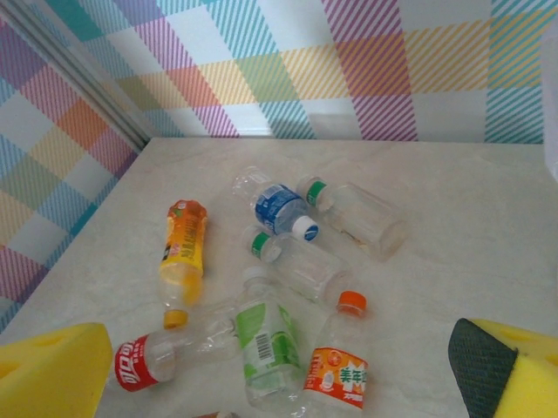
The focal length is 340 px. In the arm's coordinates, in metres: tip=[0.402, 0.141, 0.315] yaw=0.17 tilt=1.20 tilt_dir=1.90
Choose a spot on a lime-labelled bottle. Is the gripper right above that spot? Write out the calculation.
Lime-labelled bottle: pixel (261, 341)
Going straight down, the gripper lands: below the image
Error right in the image ≈ -0.117 m
Error up in the image ≈ 0.095 m
Image right, in the arm's axes = (cos(yaw), sin(yaw)) = (cos(0.17), sin(0.17)) = (0.986, 0.169)
Image up, in the arm's axes = (-sin(yaw), cos(yaw)) = (-0.169, 0.986)
Move = error right × image right + error up × image up = -0.117 × (0.986, 0.169) + 0.095 × (-0.169, 0.986) = (-0.131, 0.074) m
Goal = tip + move = (0.402, 0.141) + (-0.131, 0.074) = (0.271, 0.215) m
Distance to move = √((-0.131)² + 0.074²) = 0.150 m
Lined up (within 0.02 m)? 0.150 ≥ 0.02, so no
